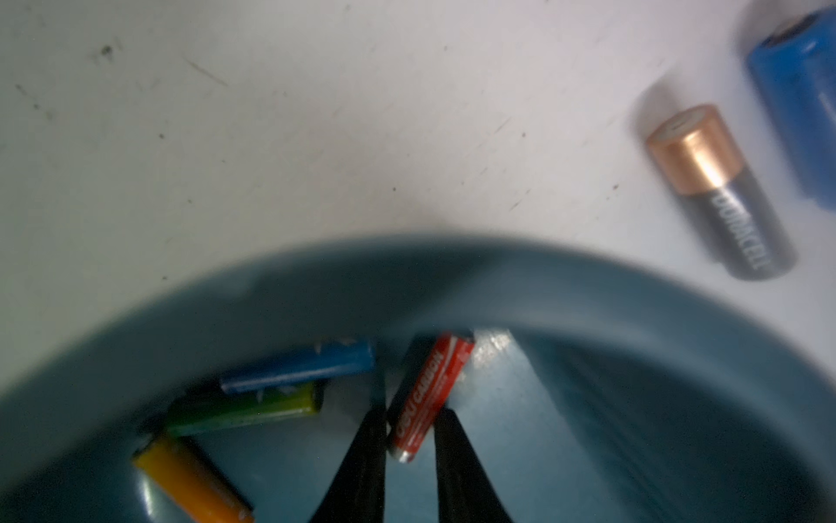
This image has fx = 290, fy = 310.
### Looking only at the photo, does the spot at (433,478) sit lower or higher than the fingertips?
lower

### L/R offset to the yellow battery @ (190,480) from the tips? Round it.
0.07 meters left

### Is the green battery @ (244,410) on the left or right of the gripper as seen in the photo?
left

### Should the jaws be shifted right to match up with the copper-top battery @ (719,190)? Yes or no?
yes

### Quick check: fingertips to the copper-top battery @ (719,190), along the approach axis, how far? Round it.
around 0.01 meters

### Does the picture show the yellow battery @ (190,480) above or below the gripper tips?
below

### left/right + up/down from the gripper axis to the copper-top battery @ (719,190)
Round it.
0.08 meters right; 0.07 meters up

